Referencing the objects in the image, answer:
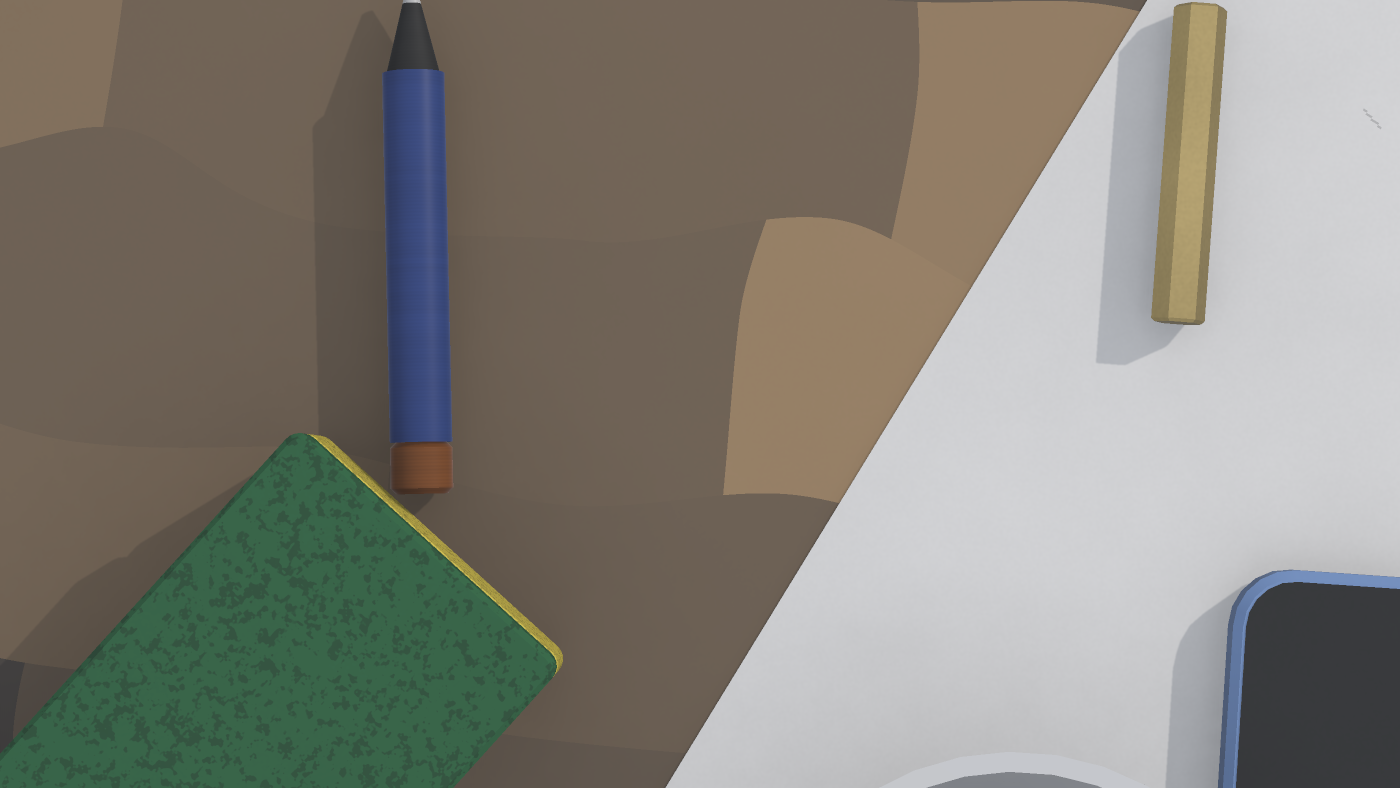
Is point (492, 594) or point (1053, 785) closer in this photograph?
point (1053, 785)

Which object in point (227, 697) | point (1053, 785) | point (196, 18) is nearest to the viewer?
point (1053, 785)

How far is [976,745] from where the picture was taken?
0.512 meters

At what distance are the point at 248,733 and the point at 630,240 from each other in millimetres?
112

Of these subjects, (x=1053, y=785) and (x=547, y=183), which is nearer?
(x=1053, y=785)

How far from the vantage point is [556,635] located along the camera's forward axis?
1.685ft

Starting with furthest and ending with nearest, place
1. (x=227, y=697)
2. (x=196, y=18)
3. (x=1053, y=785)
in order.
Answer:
1. (x=196, y=18)
2. (x=227, y=697)
3. (x=1053, y=785)

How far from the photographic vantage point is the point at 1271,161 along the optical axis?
516mm

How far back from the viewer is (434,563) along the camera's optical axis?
0.486m

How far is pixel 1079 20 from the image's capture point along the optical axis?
1.696 feet

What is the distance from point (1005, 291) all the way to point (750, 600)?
7.2 centimetres

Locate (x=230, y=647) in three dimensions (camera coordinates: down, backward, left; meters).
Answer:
(0.043, -0.486, 0.080)

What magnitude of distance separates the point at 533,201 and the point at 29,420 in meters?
0.099

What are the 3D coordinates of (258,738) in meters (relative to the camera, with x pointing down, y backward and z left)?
(0.059, -0.485, 0.075)

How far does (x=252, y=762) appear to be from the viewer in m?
0.485

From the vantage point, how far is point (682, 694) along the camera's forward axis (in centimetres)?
51.3

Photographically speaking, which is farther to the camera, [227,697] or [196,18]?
[196,18]

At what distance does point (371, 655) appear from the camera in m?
0.486

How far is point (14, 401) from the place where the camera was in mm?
515

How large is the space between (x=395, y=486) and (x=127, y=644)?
55 millimetres

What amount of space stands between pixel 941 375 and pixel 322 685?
124 millimetres

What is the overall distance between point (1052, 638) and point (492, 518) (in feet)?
0.339

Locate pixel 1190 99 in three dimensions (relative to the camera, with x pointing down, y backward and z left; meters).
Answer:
(-0.053, -0.508, -0.088)
